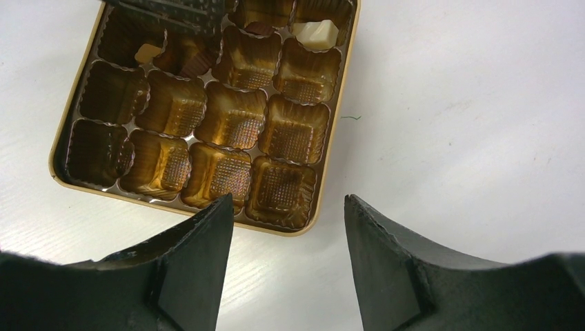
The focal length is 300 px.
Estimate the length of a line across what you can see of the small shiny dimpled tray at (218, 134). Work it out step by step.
Actual size ≈ 17.8 cm
Edges: (81, 66), (335, 120)
Apparent size = √((335 − 81)² + (120 − 66)²) = 260 px
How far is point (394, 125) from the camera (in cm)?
24.8
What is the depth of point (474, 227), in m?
0.23
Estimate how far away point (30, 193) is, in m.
0.25
